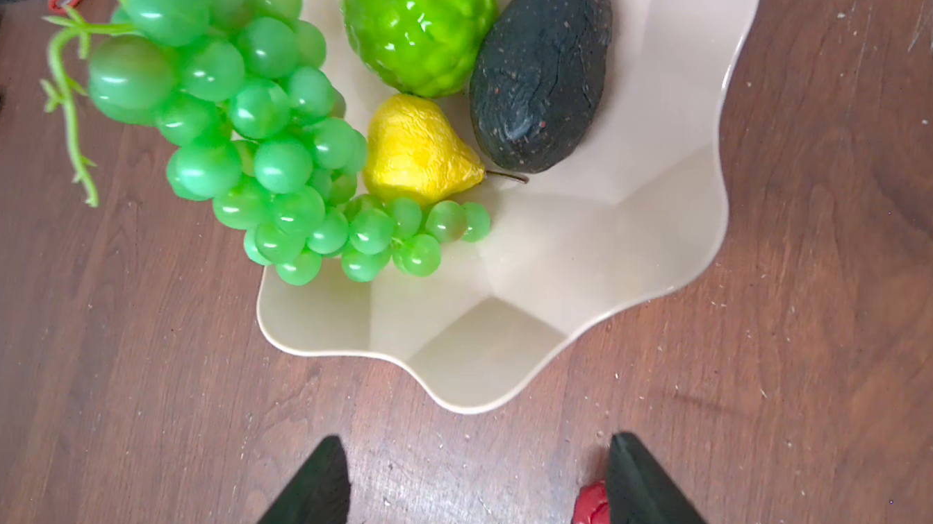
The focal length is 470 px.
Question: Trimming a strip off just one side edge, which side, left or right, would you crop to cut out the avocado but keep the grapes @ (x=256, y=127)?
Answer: right

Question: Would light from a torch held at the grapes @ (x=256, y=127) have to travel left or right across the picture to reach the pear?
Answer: right

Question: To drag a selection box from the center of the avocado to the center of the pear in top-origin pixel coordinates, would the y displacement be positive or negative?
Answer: positive

